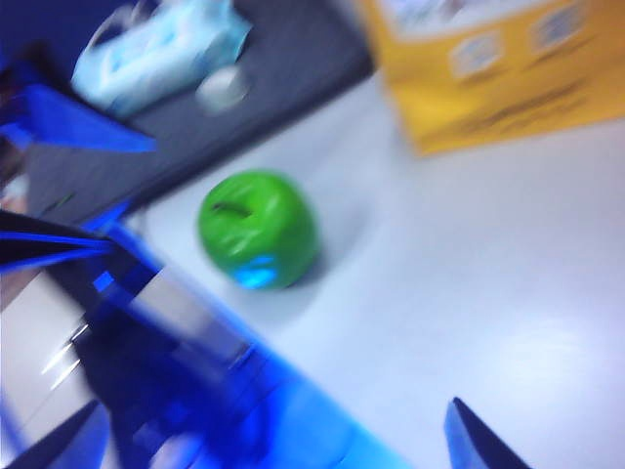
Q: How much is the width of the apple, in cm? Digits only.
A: 7.3
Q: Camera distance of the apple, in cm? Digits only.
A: 27.0
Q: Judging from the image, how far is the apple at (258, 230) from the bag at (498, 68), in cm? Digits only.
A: 16.5
